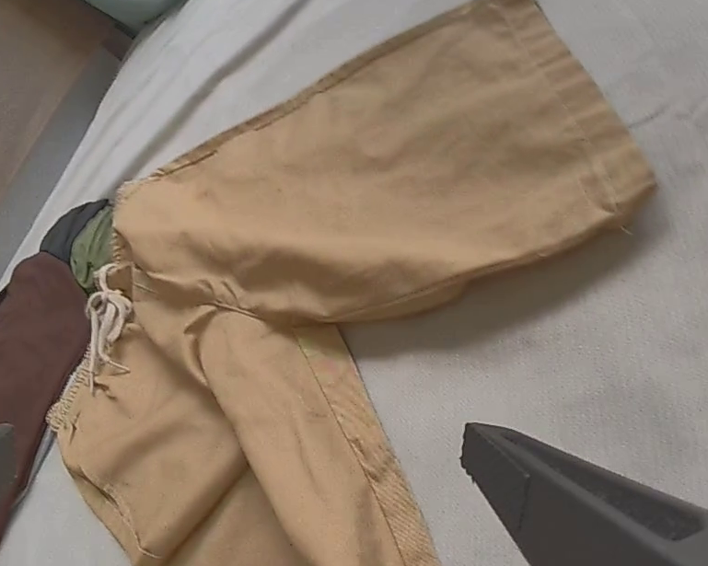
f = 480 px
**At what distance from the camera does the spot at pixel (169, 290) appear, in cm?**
About 34.2 cm

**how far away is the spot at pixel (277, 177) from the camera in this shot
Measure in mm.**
About 384 mm

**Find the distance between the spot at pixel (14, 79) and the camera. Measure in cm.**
About 91.3 cm

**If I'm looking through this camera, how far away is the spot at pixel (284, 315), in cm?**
About 28.5 cm

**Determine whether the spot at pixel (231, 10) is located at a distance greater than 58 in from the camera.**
No

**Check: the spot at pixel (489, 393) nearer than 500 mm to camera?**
Yes

